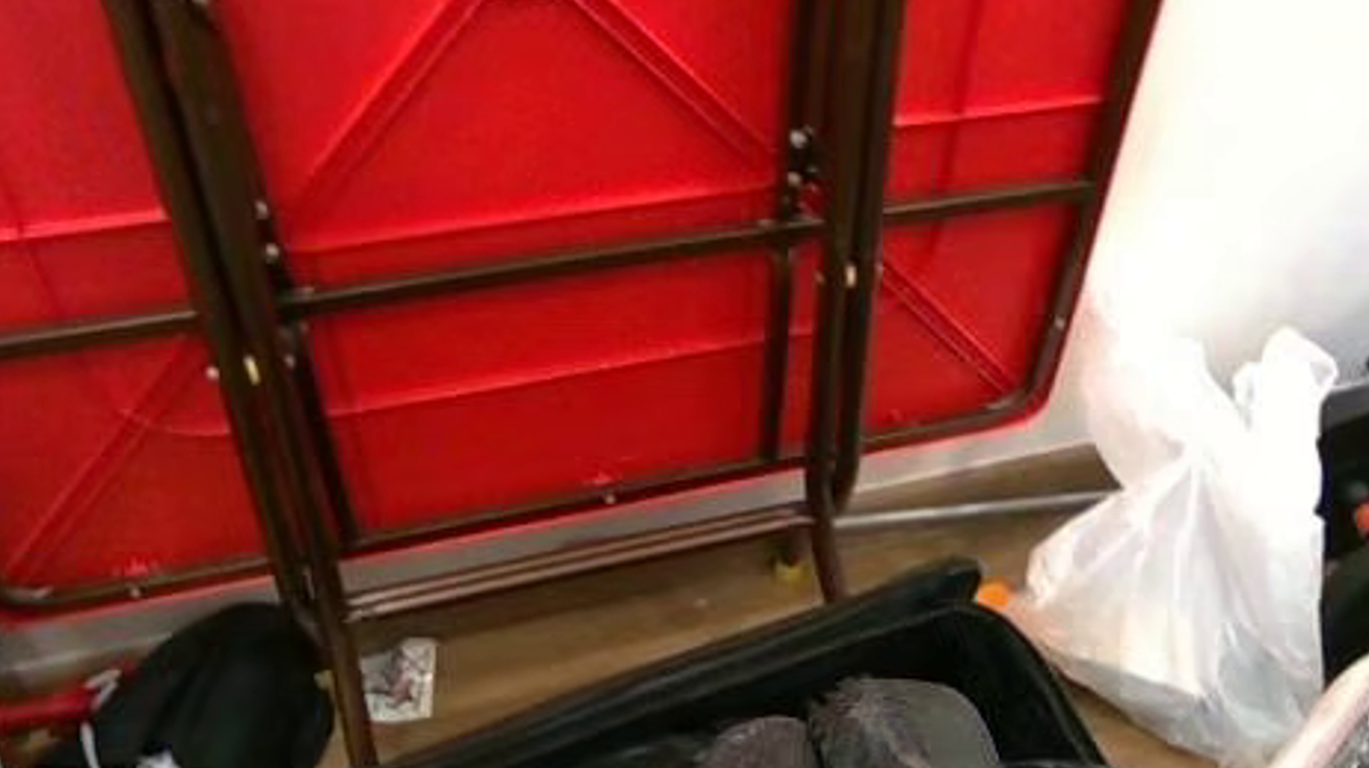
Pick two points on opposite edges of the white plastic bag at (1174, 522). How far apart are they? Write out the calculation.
True span: about 33.4 cm
Opposite edges: (1165, 735), (1183, 339)
Apparent span = sqrt((1183 - 1165)^2 + (735 - 339)^2) = 396 px
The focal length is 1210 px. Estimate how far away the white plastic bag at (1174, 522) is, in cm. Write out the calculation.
Depth = focal length * true span / apparent span = 1210 * 33.4 / 396 = 102.1 cm
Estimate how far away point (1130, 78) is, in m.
0.835
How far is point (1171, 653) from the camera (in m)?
1.002
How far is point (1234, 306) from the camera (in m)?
1.137
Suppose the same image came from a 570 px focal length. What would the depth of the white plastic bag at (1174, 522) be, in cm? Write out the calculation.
Depth = focal length * true span / apparent span = 570 * 33.4 / 396 = 48.1 cm
